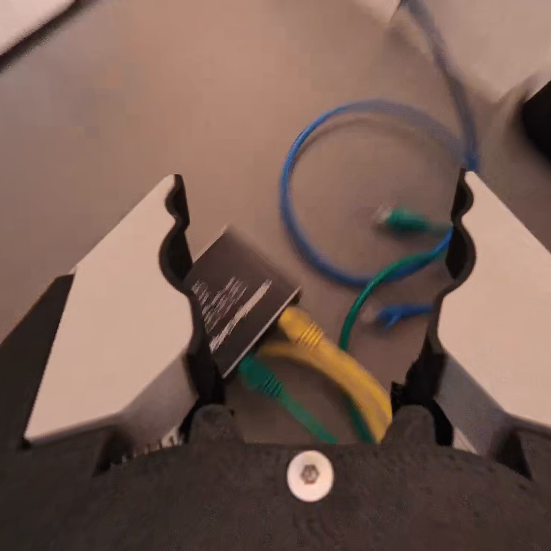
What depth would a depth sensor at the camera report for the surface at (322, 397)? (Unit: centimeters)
Approximately 27.4 cm.
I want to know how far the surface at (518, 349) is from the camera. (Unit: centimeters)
Approximately 6.9 cm.
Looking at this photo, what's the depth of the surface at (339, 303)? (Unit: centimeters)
Approximately 28.7 cm.
